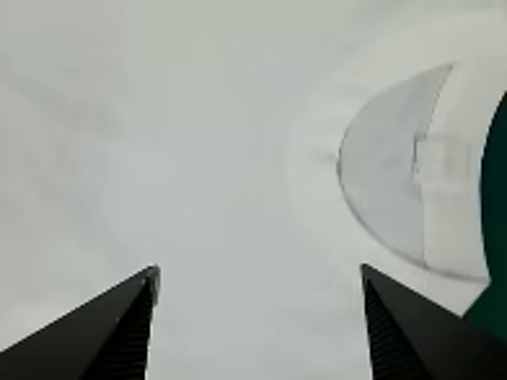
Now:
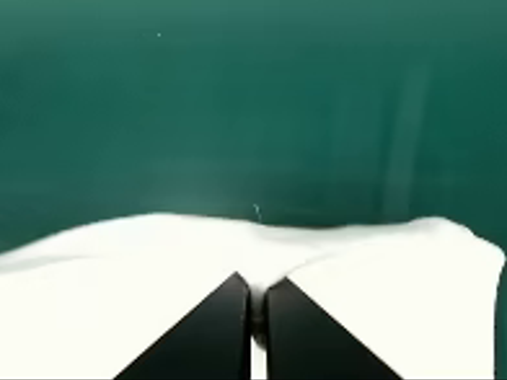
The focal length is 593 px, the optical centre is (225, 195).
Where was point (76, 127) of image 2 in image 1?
out of view
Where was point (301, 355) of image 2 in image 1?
on the gripper
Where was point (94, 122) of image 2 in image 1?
out of view
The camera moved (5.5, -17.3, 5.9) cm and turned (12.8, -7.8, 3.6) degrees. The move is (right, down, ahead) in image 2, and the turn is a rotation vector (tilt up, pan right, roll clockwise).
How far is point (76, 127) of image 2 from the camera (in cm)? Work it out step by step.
In image 1: out of view, so can't triangulate
Depth by eye ≈ 38.2 cm
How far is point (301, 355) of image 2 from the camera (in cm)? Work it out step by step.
In image 1: it moves with the camera, so can't triangulate
Depth by eye ≈ 11.7 cm
